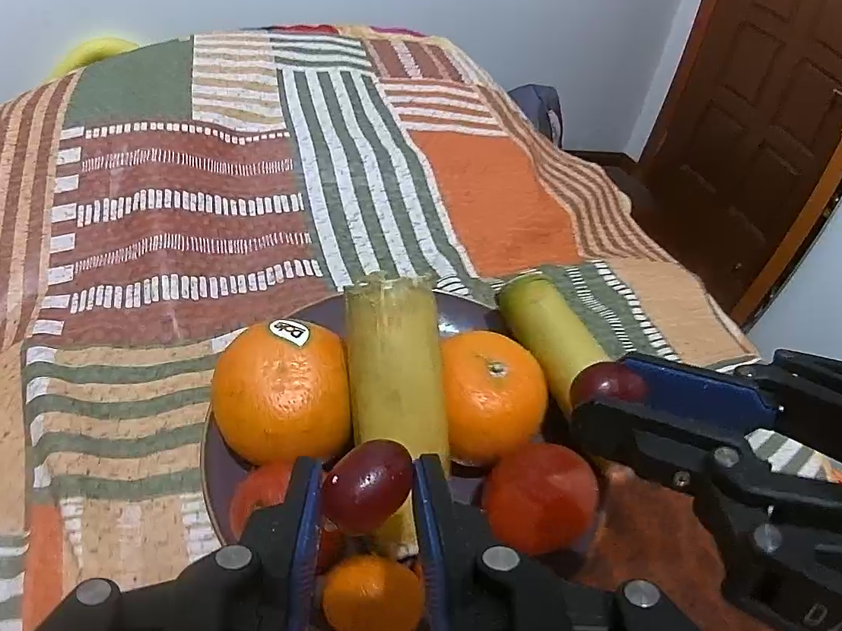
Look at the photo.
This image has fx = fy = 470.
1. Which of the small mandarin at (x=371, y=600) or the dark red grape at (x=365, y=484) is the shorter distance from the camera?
The dark red grape
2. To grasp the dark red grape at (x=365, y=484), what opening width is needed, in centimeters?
1.9 centimeters
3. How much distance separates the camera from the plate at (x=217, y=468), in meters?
0.196 meters
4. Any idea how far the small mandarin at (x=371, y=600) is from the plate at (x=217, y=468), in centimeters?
9.2 centimeters
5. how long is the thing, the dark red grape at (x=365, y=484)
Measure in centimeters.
2.7 centimeters
